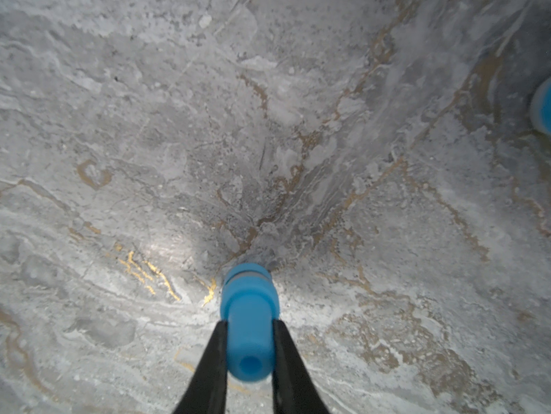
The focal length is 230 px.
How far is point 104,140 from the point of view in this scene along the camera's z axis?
9.4 cm

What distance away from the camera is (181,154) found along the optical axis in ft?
0.330

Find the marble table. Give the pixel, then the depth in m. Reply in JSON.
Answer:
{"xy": [111, 144], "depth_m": 0.095}

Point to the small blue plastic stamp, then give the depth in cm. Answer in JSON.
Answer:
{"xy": [248, 301], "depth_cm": 9.3}

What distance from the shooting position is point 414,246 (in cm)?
12.8

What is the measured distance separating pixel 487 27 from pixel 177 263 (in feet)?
0.560

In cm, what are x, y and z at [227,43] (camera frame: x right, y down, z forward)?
(-2.0, -6.3, 9.3)

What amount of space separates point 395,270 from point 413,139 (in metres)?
0.063

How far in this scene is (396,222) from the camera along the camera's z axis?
12.3cm

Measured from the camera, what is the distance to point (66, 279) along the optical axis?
106mm

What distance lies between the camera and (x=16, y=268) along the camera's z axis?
10.1cm

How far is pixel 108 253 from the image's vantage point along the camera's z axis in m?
0.106

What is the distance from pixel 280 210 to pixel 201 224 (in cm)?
3.9

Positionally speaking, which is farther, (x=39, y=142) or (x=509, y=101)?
(x=509, y=101)

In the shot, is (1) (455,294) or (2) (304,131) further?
(1) (455,294)

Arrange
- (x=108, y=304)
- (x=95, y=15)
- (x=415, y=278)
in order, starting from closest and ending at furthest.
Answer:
1. (x=95, y=15)
2. (x=108, y=304)
3. (x=415, y=278)

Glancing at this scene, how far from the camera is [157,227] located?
0.349 ft

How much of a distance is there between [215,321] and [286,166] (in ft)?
0.278

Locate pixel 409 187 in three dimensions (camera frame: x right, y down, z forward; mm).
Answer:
(64, -9, 120)
